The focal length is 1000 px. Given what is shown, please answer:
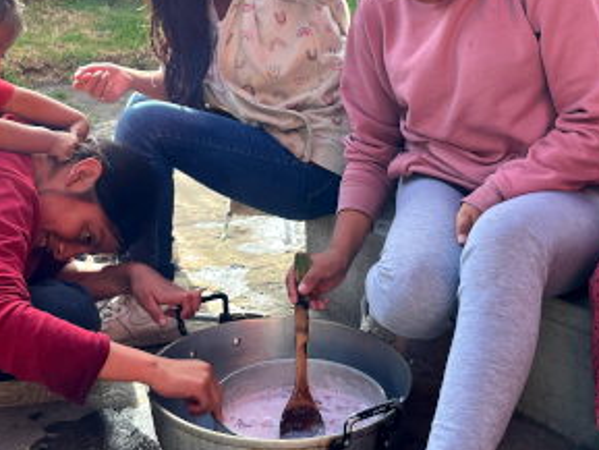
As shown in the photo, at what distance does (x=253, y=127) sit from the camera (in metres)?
2.70

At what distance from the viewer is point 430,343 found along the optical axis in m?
2.49

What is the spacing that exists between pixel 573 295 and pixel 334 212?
2.63 feet

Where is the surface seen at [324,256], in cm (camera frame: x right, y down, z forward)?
(5, 7, 219)

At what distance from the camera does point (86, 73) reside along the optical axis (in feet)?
9.18

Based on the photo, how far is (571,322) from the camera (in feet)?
6.90

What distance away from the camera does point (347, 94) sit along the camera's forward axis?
2.41m

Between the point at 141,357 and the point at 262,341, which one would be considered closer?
the point at 141,357

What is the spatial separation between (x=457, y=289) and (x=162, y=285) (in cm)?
85

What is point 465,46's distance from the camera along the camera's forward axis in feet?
6.86

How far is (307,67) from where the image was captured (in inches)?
105

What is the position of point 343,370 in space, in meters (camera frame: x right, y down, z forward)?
(0.10, 0.32, 2.31)

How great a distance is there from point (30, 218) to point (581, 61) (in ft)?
3.94

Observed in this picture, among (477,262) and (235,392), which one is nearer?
(477,262)

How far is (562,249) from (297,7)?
111 centimetres

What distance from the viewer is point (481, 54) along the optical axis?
6.77 feet

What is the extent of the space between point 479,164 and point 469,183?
0.05 meters

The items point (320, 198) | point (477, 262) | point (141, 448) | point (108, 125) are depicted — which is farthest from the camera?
point (108, 125)

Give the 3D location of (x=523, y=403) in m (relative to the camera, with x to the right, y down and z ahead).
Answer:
(0.50, 0.39, 2.28)

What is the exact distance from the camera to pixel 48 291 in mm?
2273

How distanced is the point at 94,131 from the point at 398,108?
8.10 feet

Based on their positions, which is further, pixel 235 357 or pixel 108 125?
pixel 108 125

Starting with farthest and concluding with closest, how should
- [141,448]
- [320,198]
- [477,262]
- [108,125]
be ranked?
[108,125] → [320,198] → [141,448] → [477,262]
